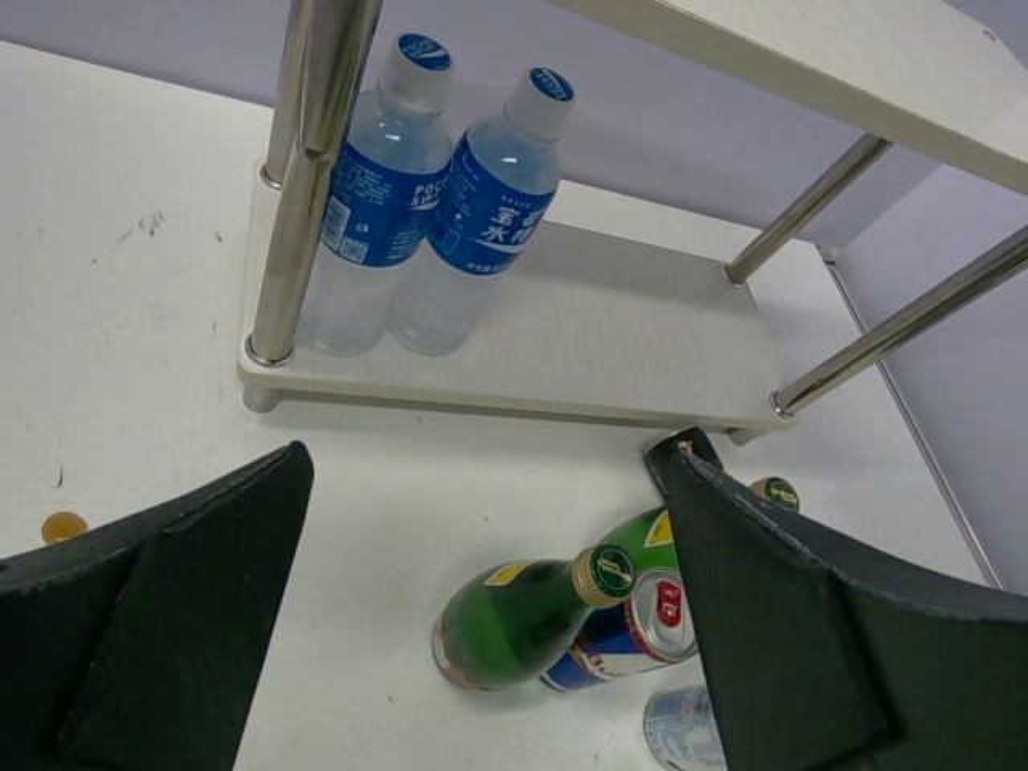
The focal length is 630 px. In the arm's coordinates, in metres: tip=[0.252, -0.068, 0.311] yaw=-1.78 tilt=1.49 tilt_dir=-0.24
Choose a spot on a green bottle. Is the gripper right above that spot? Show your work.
Green bottle: pixel (516, 617)
Going straight down, the gripper lands at: (295, 677)
Gap right in the picture: about 0.093 m
Gap up in the picture: about 0.020 m
Picture right, in the arm's axes = (cos(yaw), sin(yaw)) = (cos(-1.78), sin(-1.78)) = (-0.208, -0.978)
Picture up, in the arm's axes = (-sin(yaw), cos(yaw)) = (0.978, -0.208)
Move = gap right * picture right + gap up * picture up = 0.093 * (-0.208, -0.978) + 0.020 * (0.978, -0.208) = (0.000, -0.095) m
New position = tip + move = (0.252, -0.068) + (0.000, -0.095) = (0.252, -0.163) m
Distance to move = sqrt(0.000^2 + (-0.095)^2) = 0.095 m
Lined up (within 0.02 m)? 0.095 >= 0.02, so no
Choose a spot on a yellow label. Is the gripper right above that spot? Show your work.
Yellow label: pixel (511, 569)
Going straight down, the gripper lands at: (295, 677)
Gap right in the picture: about 0.095 m
Gap up in the picture: about 0.050 m
Picture right, in the arm's axes = (cos(yaw), sin(yaw)) = (cos(-1.78), sin(-1.78)) = (-0.208, -0.978)
Picture up, in the arm's axes = (-sin(yaw), cos(yaw)) = (0.978, -0.208)
Move = gap right * picture right + gap up * picture up = 0.095 * (-0.208, -0.978) + 0.050 * (0.978, -0.208) = (0.029, -0.103) m
New position = tip + move = (0.252, -0.068) + (0.029, -0.103) = (0.281, -0.171) m
Distance to move = sqrt(0.029^2 + (-0.103)^2) = 0.107 m
Lined up (within 0.02 m)? 0.107 >= 0.02, so no
